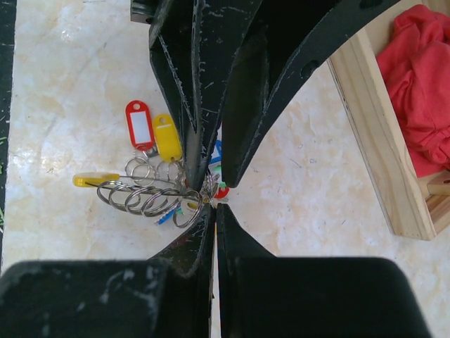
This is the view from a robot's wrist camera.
### Okay, and how long is the red tag @ (139, 127)? Use inches.
1.9 inches

### Measure how far the red cloth @ (415, 63) and the red tag @ (139, 127) are from each other. Use inches.
12.8 inches

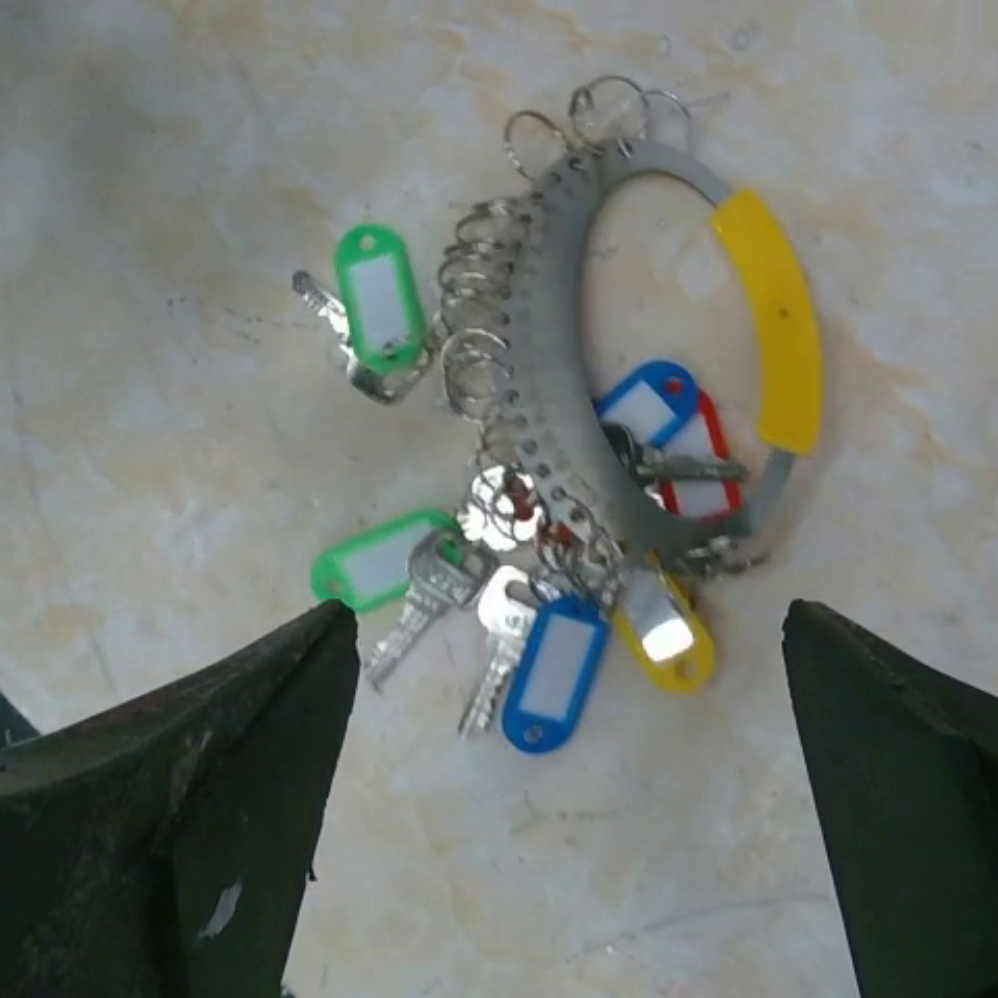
### Okay, and how long is the yellow-tagged key @ (660, 628)? Use inches.
1.5 inches

